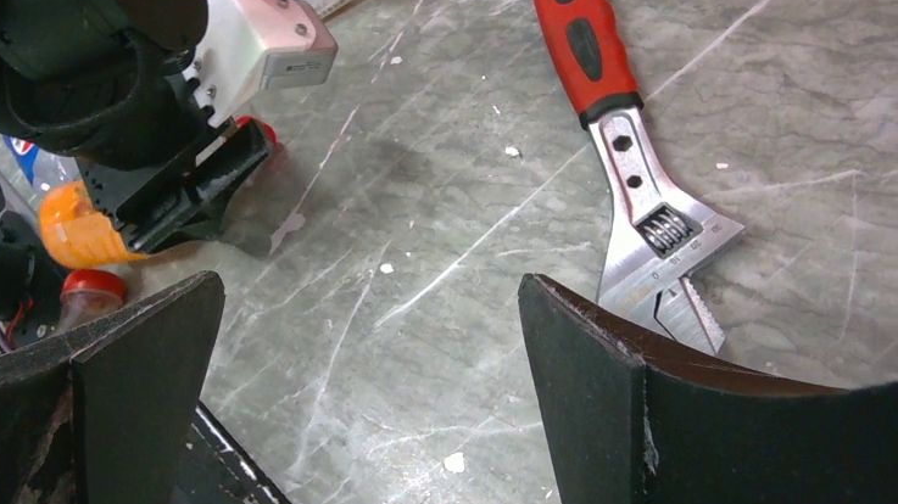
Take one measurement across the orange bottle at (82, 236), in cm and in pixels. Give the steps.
Actual size ≈ 6.4 cm
Edges: (46, 195), (105, 263)
Apparent size = √((105 − 46)² + (263 − 195)²) = 90 px
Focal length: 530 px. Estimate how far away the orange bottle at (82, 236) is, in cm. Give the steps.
Depth = focal length × actual size ÷ apparent size = 530 × 6.4 ÷ 90 = 37.7 cm
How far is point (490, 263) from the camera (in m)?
0.272
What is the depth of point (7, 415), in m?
0.066
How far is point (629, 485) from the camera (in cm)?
8.2
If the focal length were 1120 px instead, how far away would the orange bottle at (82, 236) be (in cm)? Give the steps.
Depth = focal length × actual size ÷ apparent size = 1120 × 6.4 ÷ 90 = 79.6 cm
